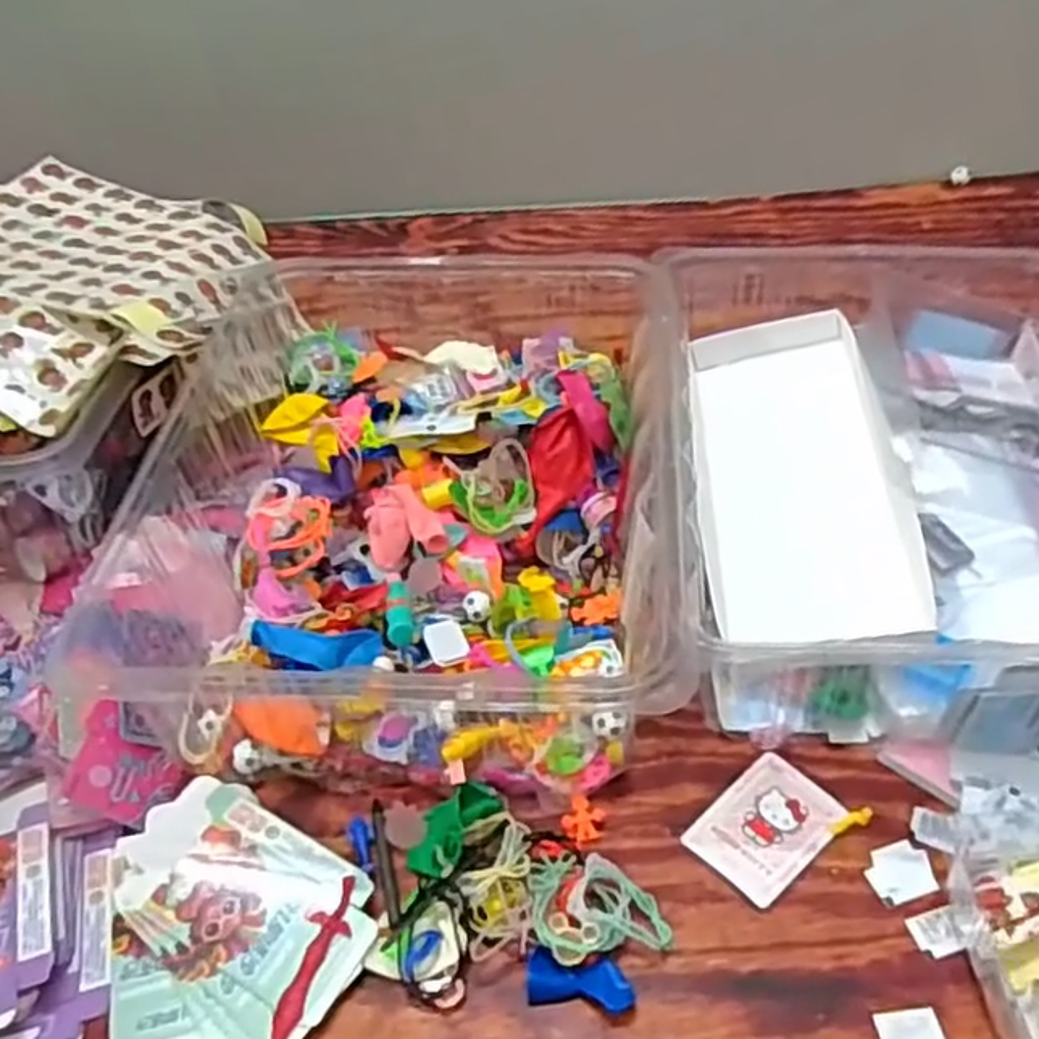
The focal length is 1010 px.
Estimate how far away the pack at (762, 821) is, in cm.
61.4
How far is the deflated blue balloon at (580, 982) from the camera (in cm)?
54.7
